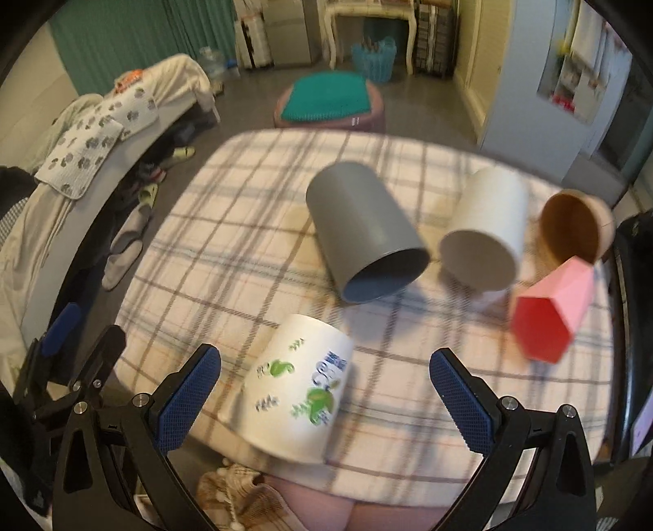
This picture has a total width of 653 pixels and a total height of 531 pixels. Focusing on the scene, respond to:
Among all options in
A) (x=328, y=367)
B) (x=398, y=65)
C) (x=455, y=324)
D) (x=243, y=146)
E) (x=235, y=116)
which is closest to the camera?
(x=328, y=367)

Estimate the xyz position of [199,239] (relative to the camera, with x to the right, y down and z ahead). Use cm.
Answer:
(-14.3, -4.0, 25.6)

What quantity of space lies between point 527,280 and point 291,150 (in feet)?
1.070

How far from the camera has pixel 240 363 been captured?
0.627 ft

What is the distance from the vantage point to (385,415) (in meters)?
0.163

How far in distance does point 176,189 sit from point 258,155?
3.551ft

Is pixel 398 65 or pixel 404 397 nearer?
pixel 404 397

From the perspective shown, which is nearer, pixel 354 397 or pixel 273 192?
pixel 354 397

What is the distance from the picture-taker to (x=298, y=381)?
0.126m

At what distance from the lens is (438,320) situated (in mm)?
191

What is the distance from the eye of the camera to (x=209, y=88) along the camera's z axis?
1.094m

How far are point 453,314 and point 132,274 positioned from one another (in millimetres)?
1190

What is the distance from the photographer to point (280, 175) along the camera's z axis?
0.943ft

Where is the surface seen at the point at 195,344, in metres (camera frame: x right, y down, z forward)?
(-0.119, 0.064, 0.201)

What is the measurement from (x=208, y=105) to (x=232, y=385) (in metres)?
1.681

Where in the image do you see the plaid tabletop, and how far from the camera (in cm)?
[229,229], 25.7 cm

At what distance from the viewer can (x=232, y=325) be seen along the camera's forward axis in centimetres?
20.7

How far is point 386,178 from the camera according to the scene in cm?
26.8
